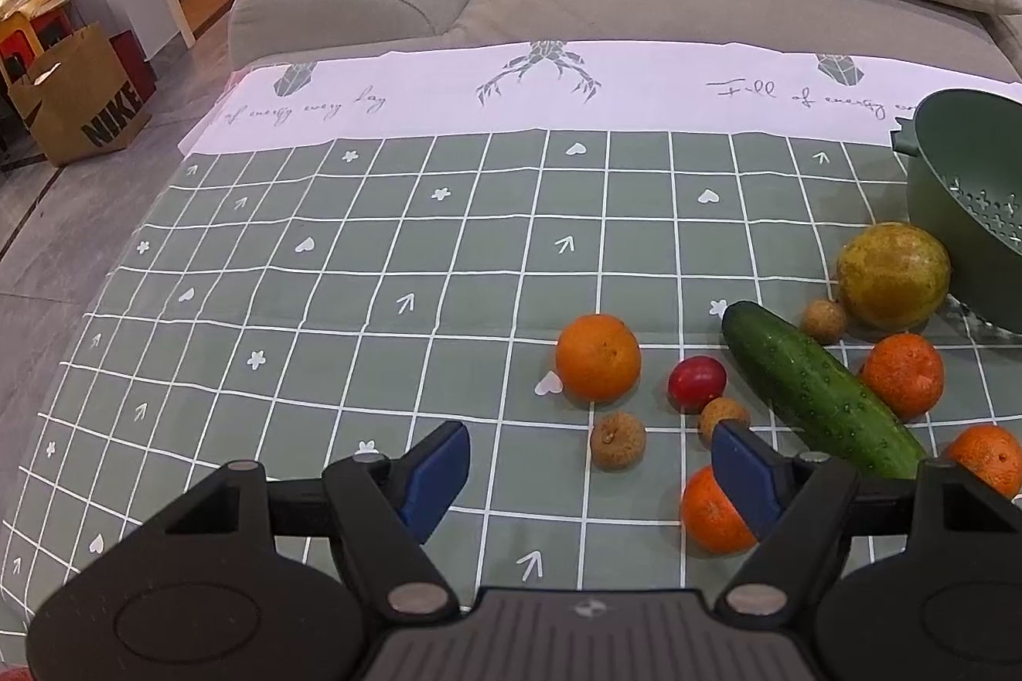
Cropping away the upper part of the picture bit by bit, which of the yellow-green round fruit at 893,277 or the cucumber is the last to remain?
The cucumber.

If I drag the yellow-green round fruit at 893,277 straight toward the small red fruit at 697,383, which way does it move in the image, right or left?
Left.

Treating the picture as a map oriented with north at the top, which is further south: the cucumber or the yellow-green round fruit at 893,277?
The cucumber.

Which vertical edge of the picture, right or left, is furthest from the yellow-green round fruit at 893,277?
Left.

